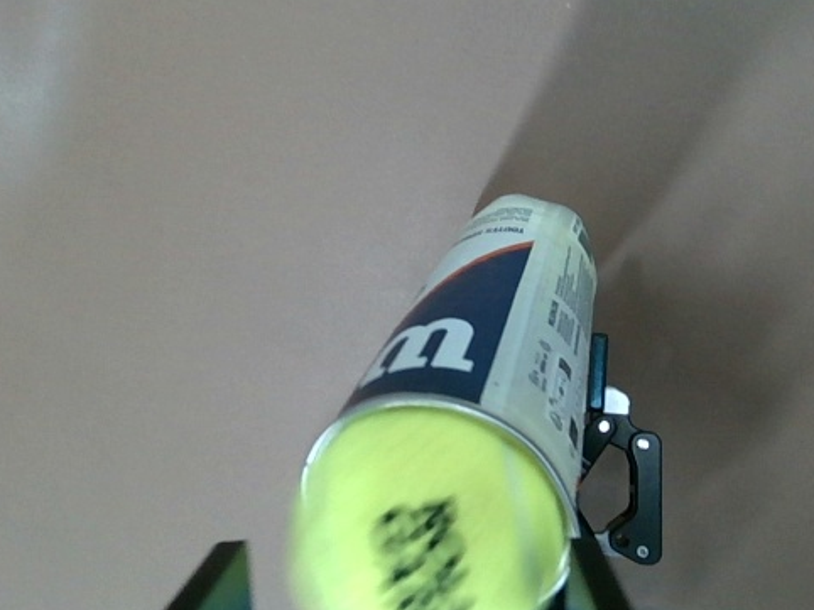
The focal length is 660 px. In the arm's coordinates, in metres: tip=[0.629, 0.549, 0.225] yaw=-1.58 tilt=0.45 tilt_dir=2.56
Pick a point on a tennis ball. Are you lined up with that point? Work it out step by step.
Tennis ball: pixel (431, 531)
Where the gripper would land: (408, 560)
Offset right in the picture ≈ 0.012 m
Offset up in the picture ≈ 0.030 m
Picture right, in the arm's axes = (cos(yaw), sin(yaw)) = (cos(-1.58), sin(-1.58)) = (-0.009, -1.000)
Picture up, in the arm's axes = (-sin(yaw), cos(yaw)) = (1.000, -0.009)
Move = offset right × picture right + offset up × picture up = 0.012 × (-0.009, -1.000) + 0.030 × (1.000, -0.009) = (0.030, -0.012) m
New position = tip + move = (0.629, 0.549) + (0.030, -0.012) = (0.659, 0.537) m
Length of the move = √(0.030² + (-0.012)²) = 0.032 m
Lined up (within 0.02 m)? 0.032 ≥ 0.02, so no
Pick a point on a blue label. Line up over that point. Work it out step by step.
Blue label: pixel (441, 348)
Where the gripper would land: (408, 560)
Offset right in the picture ≈ 0.004 m
Offset up in the picture ≈ 0.049 m
Picture right, in the arm's axes = (cos(yaw), sin(yaw)) = (cos(-1.58), sin(-1.58)) = (-0.009, -1.000)
Picture up, in the arm's axes = (-sin(yaw), cos(yaw)) = (1.000, -0.009)
Move = offset right × picture right + offset up × picture up = 0.004 × (-0.009, -1.000) + 0.049 × (1.000, -0.009) = (0.049, -0.004) m
New position = tip + move = (0.629, 0.549) + (0.049, -0.004) = (0.678, 0.545) m
Length of the move = √(0.049² + (-0.004)²) = 0.049 m
Lined up before moving (within 0.02 m)? 0.049 ≥ 0.02, so no
